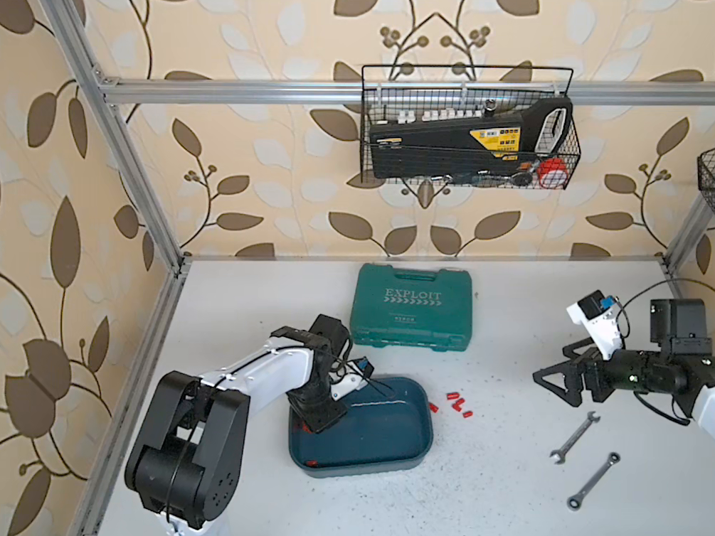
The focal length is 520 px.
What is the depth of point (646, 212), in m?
1.166
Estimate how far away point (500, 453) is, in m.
0.937
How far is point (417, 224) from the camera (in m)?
1.194
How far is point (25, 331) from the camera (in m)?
0.786
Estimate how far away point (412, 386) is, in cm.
94.4
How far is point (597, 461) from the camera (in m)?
0.925
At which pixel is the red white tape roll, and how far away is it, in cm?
(552, 172), 87.5 cm
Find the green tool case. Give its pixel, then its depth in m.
(391, 308), 1.081 m
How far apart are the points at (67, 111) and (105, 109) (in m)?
0.078
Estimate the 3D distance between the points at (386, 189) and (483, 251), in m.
0.288
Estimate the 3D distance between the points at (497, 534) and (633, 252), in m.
0.767
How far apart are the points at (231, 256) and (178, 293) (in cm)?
15.8
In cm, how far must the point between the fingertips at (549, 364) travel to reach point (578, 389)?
10.5
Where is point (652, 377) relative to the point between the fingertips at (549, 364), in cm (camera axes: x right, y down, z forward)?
9.4, 0.3, -13.4
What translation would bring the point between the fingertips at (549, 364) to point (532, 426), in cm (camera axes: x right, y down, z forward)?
1.2, 12.9, 14.5
